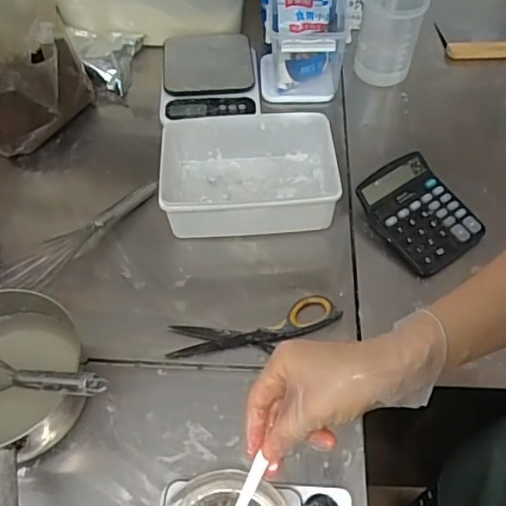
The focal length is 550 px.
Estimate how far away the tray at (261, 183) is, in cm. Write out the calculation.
Opposite edges: (157, 184), (339, 171)
Actual span ~ 23.9 cm
Span in pixels = sqrt((339 - 157)**2 + (184 - 171)**2) = 182 px
Distance = focal length * actual span / span in pixels = 550 * 23.9 / 182 = 72.2 cm
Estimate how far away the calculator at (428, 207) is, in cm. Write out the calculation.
Opposite edges: (377, 170), (456, 260)
Actual span ~ 15.7 cm
Span in pixels = sqrt((456 - 377)**2 + (260 - 170)**2) = 120 px
Distance = focal length * actual span / span in pixels = 550 * 15.7 / 120 = 72.0 cm
